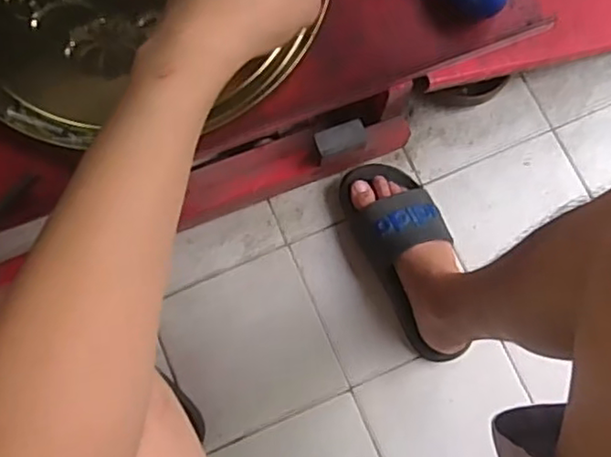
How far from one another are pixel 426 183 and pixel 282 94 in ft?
1.590

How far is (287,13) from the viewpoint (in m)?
0.324

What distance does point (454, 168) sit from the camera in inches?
33.76

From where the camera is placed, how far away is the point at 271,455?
80.3 centimetres

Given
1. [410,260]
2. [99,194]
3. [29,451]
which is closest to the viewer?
[29,451]

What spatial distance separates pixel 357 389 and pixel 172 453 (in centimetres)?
48.1

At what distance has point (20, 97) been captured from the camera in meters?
0.392

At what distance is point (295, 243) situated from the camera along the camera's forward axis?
2.779 feet

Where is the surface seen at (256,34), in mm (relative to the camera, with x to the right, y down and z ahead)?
(-25, -97, 313)

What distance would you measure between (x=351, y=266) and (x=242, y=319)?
156 millimetres

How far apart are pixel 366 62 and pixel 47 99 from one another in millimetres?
203

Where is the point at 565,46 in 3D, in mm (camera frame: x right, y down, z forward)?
(324, -231, 798)

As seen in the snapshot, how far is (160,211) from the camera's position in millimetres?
299

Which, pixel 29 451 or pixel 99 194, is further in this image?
pixel 99 194

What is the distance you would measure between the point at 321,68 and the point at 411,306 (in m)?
0.444

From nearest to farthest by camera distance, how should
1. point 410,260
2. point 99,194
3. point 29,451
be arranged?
point 29,451 < point 99,194 < point 410,260

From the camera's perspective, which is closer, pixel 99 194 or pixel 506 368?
pixel 99 194

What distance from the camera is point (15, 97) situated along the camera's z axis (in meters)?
0.391

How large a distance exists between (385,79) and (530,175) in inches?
20.15

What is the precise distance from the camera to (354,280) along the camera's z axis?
0.844 metres

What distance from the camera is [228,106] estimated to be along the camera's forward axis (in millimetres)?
397

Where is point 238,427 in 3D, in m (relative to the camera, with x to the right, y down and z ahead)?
(-0.083, 0.242, 0.807)
